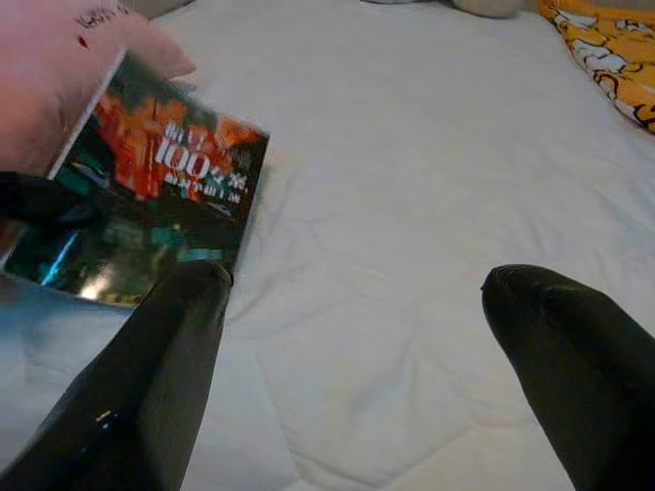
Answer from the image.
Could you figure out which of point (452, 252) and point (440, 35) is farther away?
point (440, 35)

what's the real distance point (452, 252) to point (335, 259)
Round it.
11 cm

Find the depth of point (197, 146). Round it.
35 cm

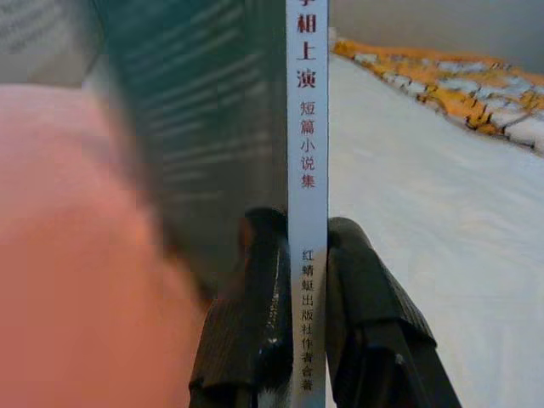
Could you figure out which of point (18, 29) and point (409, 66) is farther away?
point (409, 66)

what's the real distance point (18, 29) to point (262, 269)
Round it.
57 cm

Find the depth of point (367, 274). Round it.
7 cm

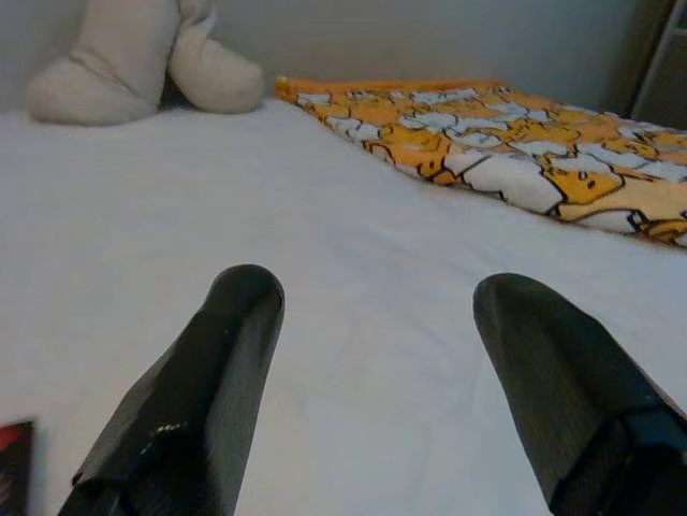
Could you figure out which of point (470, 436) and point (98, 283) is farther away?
point (98, 283)

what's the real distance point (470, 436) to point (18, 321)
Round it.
36 cm

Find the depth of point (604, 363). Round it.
7 cm

